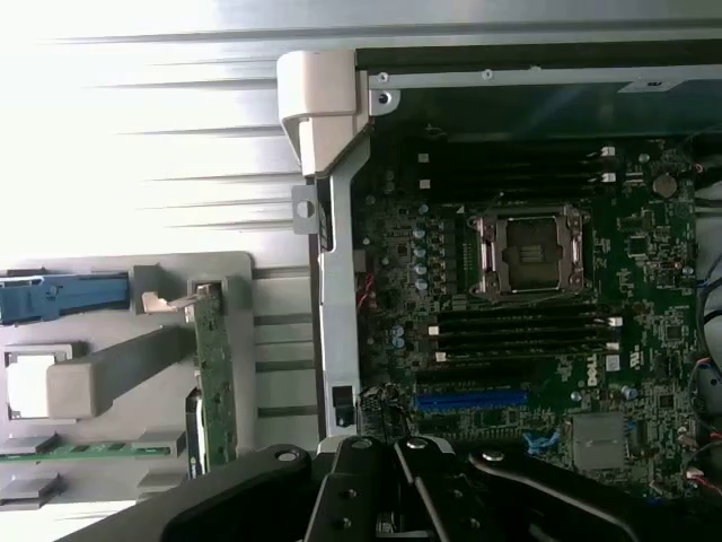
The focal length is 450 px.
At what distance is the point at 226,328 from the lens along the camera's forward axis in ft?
1.218

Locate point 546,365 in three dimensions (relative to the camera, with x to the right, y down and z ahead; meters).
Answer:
(0.155, 0.074, 0.368)

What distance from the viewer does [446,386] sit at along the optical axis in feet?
1.195

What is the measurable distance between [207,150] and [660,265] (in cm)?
38.9

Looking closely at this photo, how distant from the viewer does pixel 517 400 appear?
36.2cm

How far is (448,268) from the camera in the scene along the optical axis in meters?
0.356

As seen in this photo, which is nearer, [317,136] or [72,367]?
[317,136]

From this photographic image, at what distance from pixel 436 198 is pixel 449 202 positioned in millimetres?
12

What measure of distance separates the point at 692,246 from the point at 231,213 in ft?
1.269

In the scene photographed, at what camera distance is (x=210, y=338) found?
31.2 cm

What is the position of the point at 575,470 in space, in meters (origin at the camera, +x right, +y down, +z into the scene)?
(0.182, 0.164, 0.372)

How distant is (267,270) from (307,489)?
11.38 inches

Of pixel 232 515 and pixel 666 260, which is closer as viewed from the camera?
pixel 232 515

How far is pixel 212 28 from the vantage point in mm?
367

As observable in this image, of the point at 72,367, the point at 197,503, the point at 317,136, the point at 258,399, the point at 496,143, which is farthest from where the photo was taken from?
the point at 258,399

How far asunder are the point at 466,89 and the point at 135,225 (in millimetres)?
291

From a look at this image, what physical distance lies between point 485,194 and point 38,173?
0.372m

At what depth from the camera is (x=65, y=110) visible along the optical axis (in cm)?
36.8

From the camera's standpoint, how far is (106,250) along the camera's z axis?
37.2cm

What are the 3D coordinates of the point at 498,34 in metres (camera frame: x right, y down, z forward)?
(0.116, -0.203, 0.370)

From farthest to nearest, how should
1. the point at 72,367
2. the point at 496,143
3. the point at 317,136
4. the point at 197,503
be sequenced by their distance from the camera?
the point at 496,143 > the point at 72,367 > the point at 317,136 > the point at 197,503

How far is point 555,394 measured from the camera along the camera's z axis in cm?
36.9
